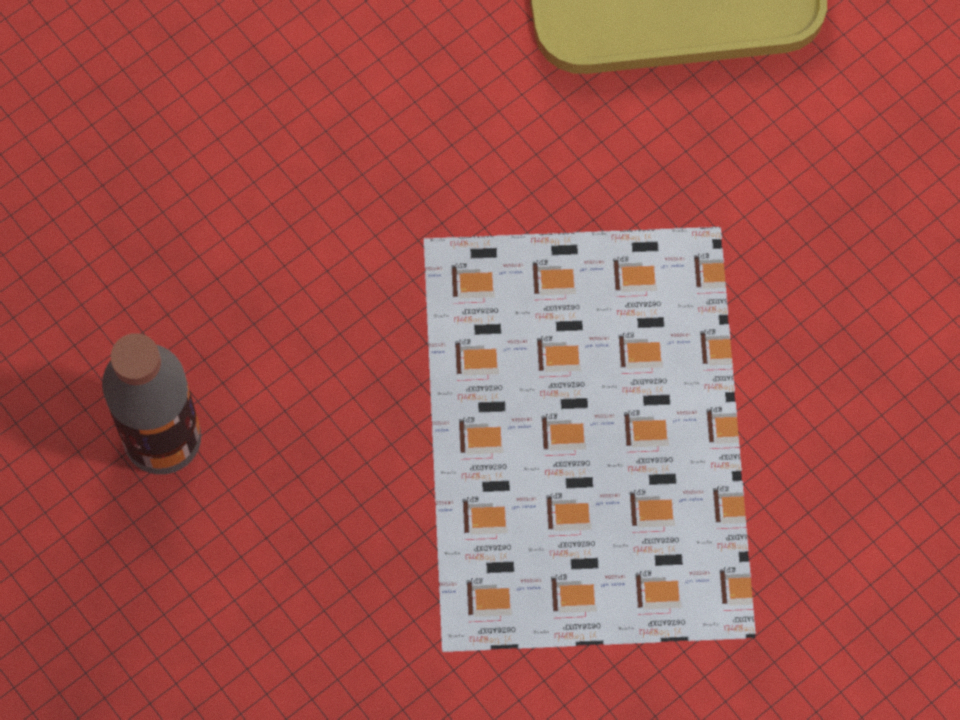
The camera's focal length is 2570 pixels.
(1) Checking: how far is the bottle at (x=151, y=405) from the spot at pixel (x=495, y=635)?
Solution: 0.9 feet
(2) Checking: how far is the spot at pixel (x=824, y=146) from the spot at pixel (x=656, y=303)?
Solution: 0.6 feet
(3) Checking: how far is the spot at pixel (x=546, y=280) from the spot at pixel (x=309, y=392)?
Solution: 0.6 feet
